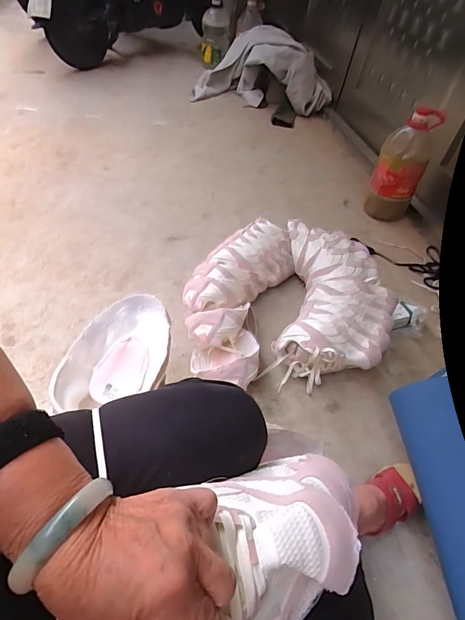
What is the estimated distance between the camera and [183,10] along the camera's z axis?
83.77 inches

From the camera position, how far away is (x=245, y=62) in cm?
181.2

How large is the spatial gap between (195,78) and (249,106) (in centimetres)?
39.4

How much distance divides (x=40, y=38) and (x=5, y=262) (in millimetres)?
1931

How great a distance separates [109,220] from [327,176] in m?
0.794

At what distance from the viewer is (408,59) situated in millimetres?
1306

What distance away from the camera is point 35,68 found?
2.049 m

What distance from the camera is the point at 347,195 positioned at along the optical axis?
1331 millimetres

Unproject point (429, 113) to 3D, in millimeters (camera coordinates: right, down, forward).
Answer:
(551, -550, 1061)

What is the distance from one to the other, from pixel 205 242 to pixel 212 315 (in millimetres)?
398

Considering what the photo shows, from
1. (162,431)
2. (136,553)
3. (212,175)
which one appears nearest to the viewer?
(136,553)

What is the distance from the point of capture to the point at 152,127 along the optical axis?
1.642 m

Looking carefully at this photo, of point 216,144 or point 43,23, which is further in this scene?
point 43,23

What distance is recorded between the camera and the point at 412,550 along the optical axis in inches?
25.69

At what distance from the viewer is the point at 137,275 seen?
3.528ft

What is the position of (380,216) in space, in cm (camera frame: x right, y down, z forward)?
(49.7, -31.3, 126.9)

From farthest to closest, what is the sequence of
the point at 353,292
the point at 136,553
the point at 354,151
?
the point at 354,151, the point at 353,292, the point at 136,553

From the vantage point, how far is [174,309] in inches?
38.94

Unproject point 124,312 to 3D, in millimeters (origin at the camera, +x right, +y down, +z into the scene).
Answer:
(-176, 4, 616)

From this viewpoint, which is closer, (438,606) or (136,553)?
(136,553)

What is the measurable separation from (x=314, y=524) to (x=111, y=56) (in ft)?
8.821

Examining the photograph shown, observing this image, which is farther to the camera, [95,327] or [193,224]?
[193,224]

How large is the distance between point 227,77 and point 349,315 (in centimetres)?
163.5
